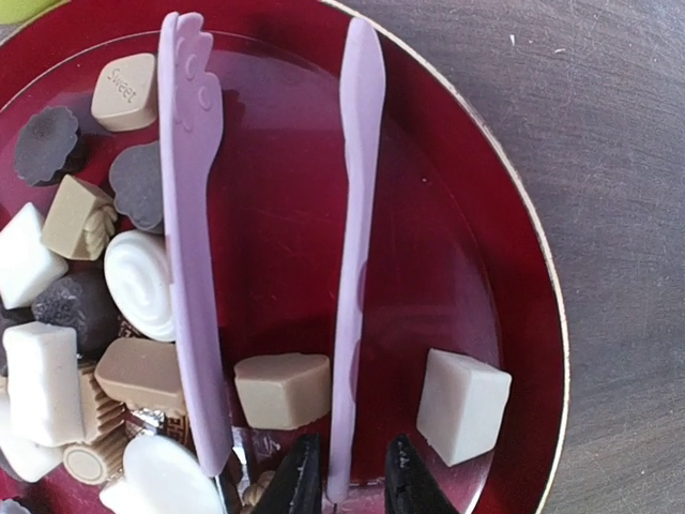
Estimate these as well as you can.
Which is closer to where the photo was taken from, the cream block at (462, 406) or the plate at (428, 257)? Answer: the cream block
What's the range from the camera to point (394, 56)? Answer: ~91 millimeters
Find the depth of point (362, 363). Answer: ~109 millimeters
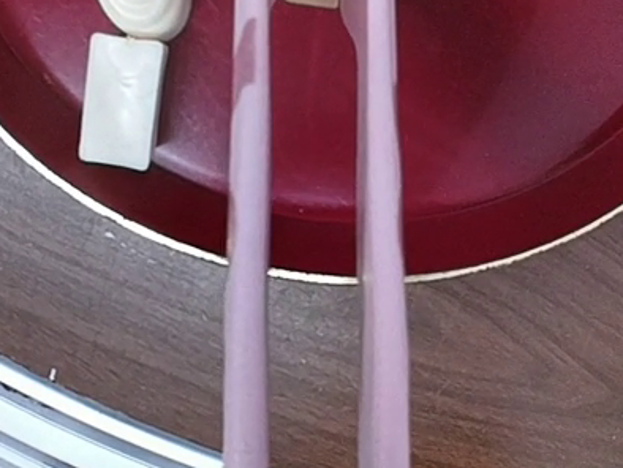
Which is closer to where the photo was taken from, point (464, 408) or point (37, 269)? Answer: point (37, 269)
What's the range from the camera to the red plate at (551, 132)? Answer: ~164 millimeters
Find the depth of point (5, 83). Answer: ~136 millimeters
